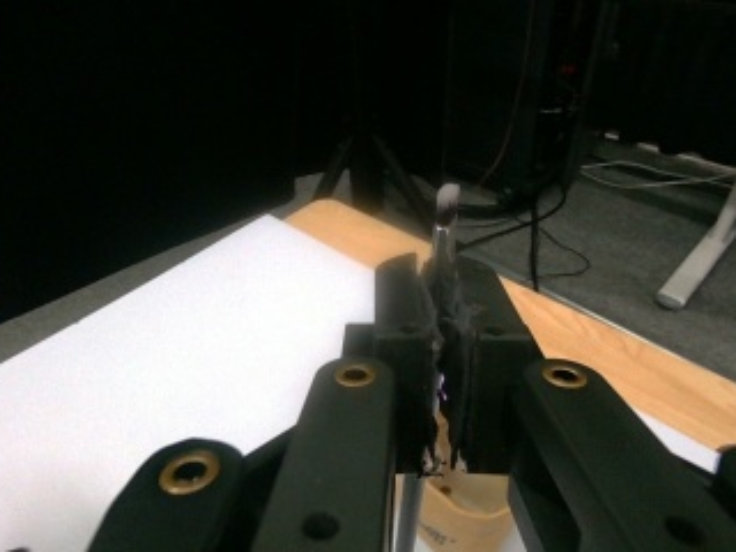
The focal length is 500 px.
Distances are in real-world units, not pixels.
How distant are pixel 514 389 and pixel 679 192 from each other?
2.02 m

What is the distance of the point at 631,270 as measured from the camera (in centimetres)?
145.0

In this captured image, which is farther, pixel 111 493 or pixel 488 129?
pixel 488 129

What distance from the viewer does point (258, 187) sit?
1.44m

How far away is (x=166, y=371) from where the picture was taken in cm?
45.7

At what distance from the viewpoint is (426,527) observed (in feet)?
0.99

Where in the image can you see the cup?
(470, 507)

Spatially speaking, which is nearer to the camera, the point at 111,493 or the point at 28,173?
the point at 111,493

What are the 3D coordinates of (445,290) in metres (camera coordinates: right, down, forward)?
(0.015, 0.003, 0.098)

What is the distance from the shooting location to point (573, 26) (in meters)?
1.48

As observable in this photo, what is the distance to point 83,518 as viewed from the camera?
1.169 ft

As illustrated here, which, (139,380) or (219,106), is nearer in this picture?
(139,380)

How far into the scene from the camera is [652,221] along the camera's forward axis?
63.89 inches

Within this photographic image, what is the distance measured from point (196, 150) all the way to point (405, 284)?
4.154ft

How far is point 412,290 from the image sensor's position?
94 mm

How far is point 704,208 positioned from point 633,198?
226 mm

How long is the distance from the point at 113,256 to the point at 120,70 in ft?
1.40

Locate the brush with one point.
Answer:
(445, 217)

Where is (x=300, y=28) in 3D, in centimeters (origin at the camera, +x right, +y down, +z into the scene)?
(-17.9, -65.7, 132.8)
